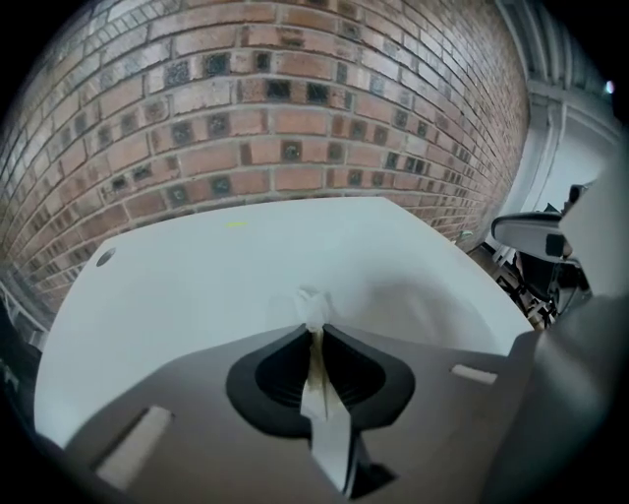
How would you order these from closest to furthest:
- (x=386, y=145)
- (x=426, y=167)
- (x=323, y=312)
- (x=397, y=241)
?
(x=323, y=312), (x=397, y=241), (x=386, y=145), (x=426, y=167)

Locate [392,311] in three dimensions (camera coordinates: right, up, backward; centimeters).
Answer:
(8.2, -6.2, -13.5)

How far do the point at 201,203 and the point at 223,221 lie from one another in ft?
0.307

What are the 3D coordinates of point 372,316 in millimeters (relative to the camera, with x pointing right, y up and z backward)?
(59, -63, -132)

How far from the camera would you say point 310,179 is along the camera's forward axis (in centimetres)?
32.4

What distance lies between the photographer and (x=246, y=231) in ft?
0.745

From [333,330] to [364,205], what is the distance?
1.034 feet

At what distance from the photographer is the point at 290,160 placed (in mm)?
284

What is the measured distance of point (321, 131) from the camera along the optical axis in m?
0.262

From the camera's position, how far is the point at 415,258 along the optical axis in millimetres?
200

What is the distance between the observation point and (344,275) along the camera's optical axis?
0.171 m

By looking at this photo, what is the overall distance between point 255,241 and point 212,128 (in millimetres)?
231

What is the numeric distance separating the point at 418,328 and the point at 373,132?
0.407 metres

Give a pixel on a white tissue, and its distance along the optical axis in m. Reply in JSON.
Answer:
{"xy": [313, 314], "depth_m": 0.138}

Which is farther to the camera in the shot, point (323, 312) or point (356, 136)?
point (356, 136)

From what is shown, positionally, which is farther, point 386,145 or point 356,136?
point 386,145

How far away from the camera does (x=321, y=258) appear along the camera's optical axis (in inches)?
7.52

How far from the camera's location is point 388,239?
23.4 cm

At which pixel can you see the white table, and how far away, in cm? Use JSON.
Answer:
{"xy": [198, 286], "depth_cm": 14.2}
